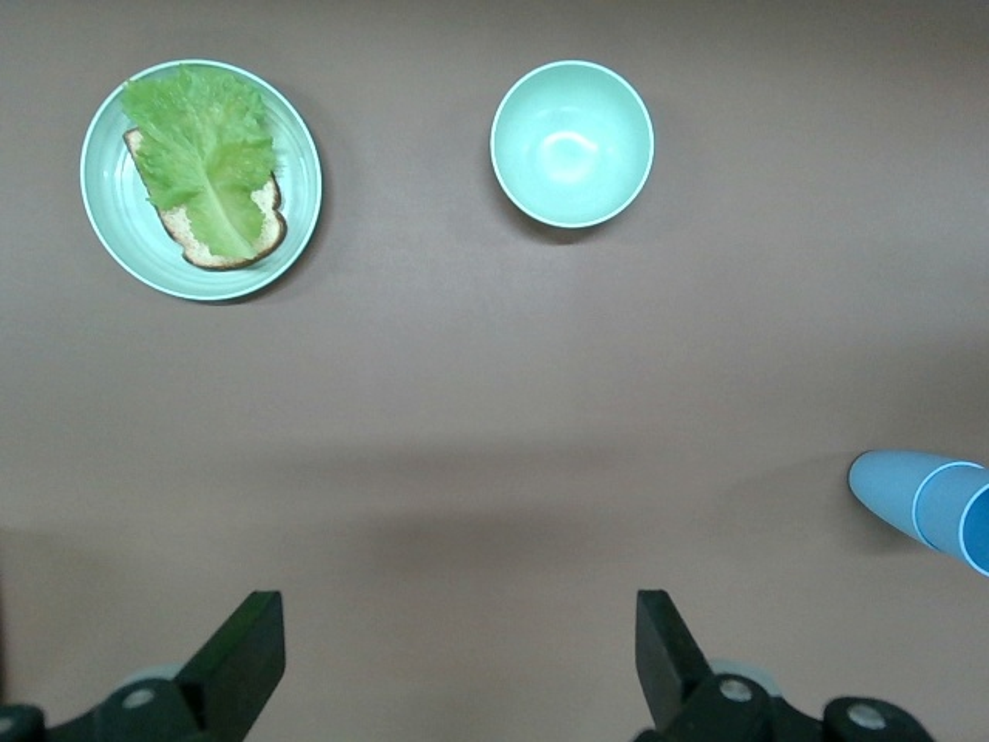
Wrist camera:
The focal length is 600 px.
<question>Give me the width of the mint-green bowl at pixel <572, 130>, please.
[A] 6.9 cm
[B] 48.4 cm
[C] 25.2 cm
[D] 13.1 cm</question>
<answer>D</answer>
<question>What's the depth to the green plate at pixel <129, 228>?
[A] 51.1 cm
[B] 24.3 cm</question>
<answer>A</answer>
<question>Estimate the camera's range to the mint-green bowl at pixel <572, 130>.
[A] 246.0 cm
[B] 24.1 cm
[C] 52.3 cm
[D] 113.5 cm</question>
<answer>C</answer>
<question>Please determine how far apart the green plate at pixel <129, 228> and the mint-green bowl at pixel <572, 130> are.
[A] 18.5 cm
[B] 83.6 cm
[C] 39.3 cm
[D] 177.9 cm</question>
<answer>C</answer>
